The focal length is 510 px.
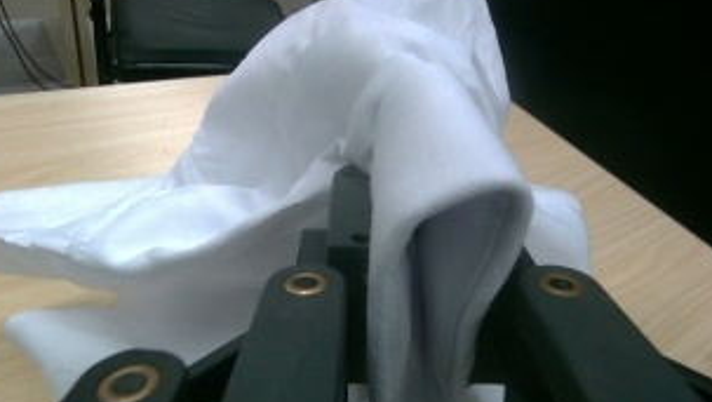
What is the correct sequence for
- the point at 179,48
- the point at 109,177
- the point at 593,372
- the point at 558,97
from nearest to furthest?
the point at 593,372 < the point at 109,177 < the point at 179,48 < the point at 558,97

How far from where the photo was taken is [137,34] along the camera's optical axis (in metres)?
1.003

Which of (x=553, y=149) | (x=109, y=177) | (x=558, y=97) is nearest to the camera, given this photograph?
(x=109, y=177)

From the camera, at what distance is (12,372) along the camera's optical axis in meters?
0.237

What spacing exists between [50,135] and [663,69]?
110.4 centimetres

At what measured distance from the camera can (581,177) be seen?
1.538ft

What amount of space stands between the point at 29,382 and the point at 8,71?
5.311 ft

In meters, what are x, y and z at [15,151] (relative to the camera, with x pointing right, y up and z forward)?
(-0.234, 0.034, 0.345)

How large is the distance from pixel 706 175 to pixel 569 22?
47.7 cm

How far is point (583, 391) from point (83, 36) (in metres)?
1.653

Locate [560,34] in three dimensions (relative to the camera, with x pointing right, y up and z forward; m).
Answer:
(0.508, 0.415, 1.245)

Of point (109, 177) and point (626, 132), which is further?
point (626, 132)

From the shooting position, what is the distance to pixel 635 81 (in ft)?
3.580

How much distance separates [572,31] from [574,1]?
0.071 metres

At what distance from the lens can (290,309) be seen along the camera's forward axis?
6.6 centimetres

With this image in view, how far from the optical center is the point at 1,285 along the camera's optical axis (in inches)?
10.54

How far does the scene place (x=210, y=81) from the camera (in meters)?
0.467

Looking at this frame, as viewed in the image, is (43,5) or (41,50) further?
(41,50)

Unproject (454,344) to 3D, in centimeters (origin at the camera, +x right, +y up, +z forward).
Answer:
(1.5, -2.2, 7.9)

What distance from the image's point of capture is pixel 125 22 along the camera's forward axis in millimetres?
1032

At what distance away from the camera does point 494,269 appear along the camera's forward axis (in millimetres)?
73

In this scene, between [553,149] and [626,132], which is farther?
[626,132]

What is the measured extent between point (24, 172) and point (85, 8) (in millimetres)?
1273
